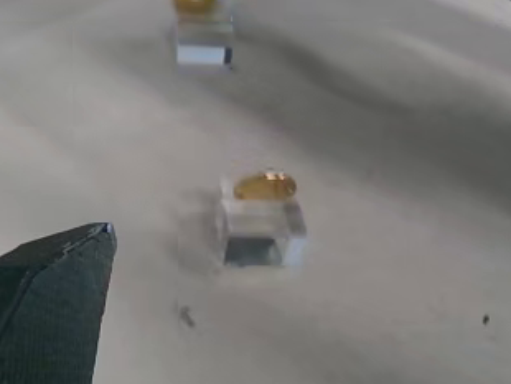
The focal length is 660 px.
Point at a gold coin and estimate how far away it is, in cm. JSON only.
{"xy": [271, 185], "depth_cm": 24.1}
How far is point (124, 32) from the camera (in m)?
0.343
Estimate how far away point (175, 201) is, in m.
0.253
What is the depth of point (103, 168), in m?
0.260
